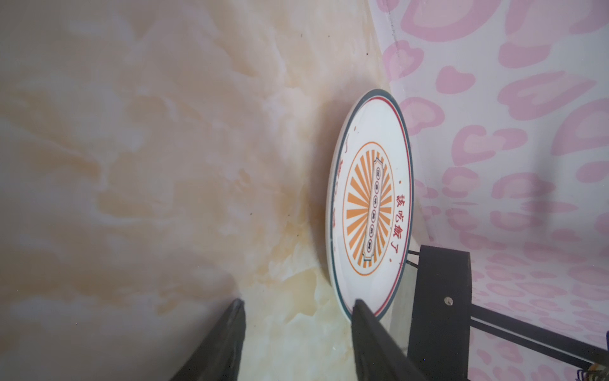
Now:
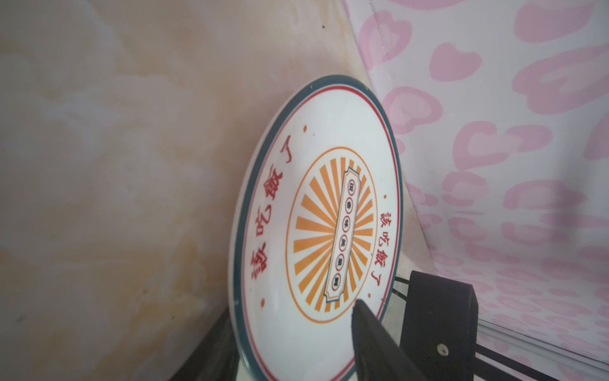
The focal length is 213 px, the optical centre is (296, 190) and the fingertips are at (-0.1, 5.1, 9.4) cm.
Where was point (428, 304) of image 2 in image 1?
[435, 268]
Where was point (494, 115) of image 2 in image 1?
[484, 120]
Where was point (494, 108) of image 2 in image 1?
[484, 115]
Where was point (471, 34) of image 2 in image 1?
[468, 59]
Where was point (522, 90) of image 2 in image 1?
[505, 101]
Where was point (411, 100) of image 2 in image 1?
[420, 108]
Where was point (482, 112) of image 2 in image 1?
[475, 118]
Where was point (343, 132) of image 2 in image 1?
[374, 131]
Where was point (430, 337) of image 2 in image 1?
[438, 292]
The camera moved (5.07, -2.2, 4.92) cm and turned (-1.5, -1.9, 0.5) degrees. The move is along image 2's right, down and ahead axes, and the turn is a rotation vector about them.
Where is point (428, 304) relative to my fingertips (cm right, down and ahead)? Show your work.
In image 1: (435, 268)
Lens distortion: small
Without the rotation = (435, 268) rotated by (1.5, 1.9, -0.5) degrees = (445, 262)
Disparity in y = 262 - 304 = -42 px
Pixels from centre = 262 - 190 = 72 px
Depth = (focal length × move down - pixels from centre × move ahead) / disparity = (213 × (-2.2) - 72 × 4.92) / (-42) = (-468.6 - 354.24) / (-42) = -822.84 / (-42) = 19.6 cm
Right of the camera ≈ 12.3 cm
Down from the camera ≈ 9.8 cm
Offset = (right, down, depth) - fingertips = (12.3, 9.8, 19.6) - (-0.1, 5.1, 9.4) = (12.4, 4.7, 10.2) cm
Would the fingertips close on that exact spot? no
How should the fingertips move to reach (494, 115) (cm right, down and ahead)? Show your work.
In image 1: (484, 120)
Lens distortion: small
Without the rotation = (484, 120) rotated by (1.5, 1.9, -0.5) degrees = (498, 110)
Disparity in y = 110 - 115 = -5 px, too small to triangulate
Depth ≈ 19.9 cm
Right of the camera ≈ 18.6 cm
Down from the camera ≈ -6.6 cm
Offset = (right, down, depth) - fingertips = (18.6, -6.6, 19.9) - (-0.1, 5.1, 9.4) = (18.7, -11.7, 10.5) cm
Would the fingertips close on that exact spot? no
